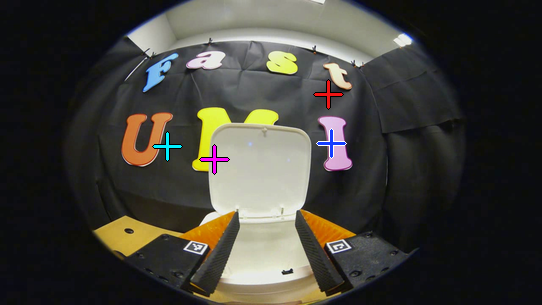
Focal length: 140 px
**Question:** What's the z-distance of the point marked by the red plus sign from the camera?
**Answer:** About 644 mm from the camera.

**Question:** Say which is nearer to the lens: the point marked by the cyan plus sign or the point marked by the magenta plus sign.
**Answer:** The point marked by the magenta plus sign.

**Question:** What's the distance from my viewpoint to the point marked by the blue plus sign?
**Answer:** About 591 mm.

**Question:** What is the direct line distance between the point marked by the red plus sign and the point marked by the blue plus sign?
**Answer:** Straight line: 337 mm.

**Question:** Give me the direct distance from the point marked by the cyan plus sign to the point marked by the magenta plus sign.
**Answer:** Roughly 393 mm.

